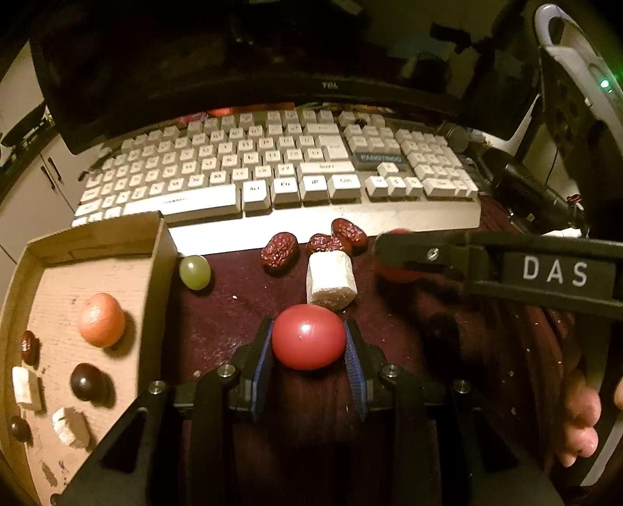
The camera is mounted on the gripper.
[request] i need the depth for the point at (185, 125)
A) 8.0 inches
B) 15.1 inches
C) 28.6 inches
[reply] A)
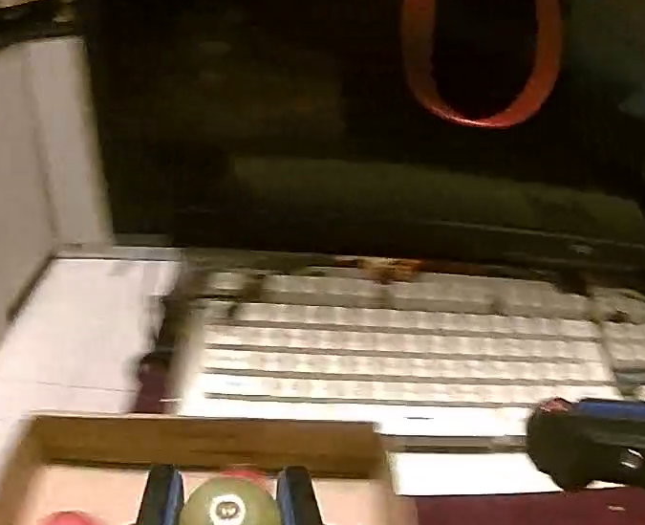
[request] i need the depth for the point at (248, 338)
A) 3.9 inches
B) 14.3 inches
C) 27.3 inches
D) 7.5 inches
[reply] B)
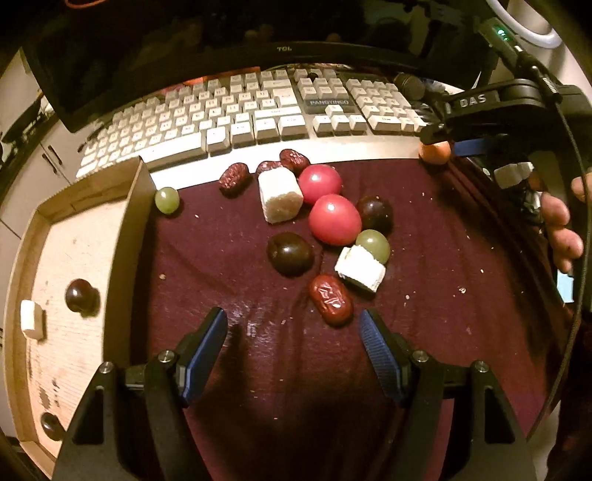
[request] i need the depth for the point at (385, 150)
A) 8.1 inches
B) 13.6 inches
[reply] A)
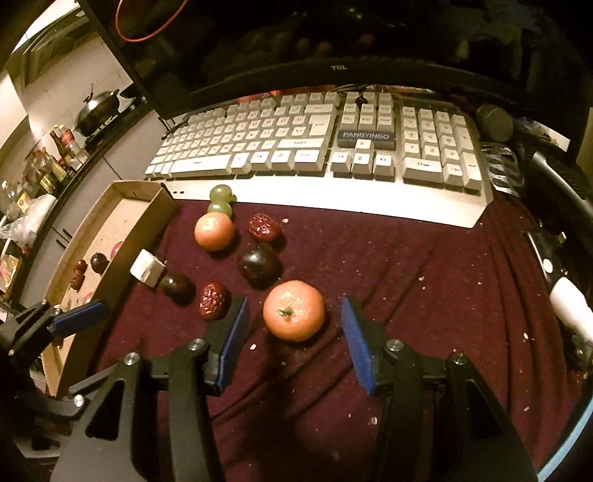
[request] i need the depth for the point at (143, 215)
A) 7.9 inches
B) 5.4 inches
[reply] A)
